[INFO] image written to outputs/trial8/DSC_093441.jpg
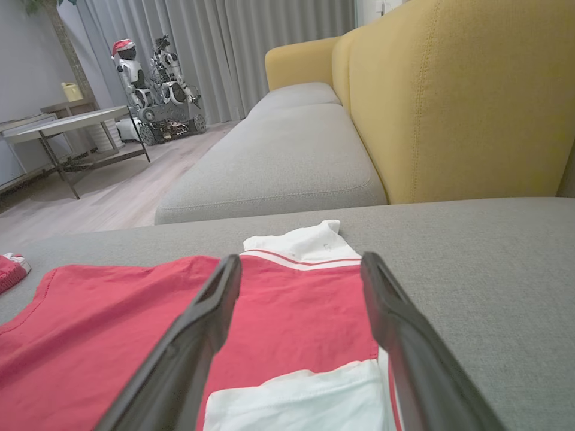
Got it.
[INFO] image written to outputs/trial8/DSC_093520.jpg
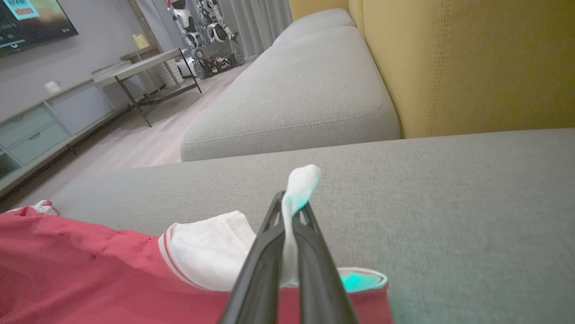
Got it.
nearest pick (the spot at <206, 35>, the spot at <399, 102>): spot at <399, 102>
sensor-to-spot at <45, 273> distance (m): 0.21
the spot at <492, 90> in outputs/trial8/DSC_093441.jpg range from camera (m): 0.47
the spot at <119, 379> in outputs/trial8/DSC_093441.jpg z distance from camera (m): 0.24
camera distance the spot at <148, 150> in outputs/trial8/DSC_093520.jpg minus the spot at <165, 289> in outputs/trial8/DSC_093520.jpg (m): 1.35
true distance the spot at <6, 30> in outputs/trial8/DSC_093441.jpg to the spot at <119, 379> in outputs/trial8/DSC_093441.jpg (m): 3.62
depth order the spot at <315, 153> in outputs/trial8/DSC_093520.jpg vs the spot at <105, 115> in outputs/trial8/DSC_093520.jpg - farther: spot at <105, 115> in outputs/trial8/DSC_093520.jpg
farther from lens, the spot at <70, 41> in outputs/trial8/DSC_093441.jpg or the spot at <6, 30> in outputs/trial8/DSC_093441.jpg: spot at <70, 41> in outputs/trial8/DSC_093441.jpg
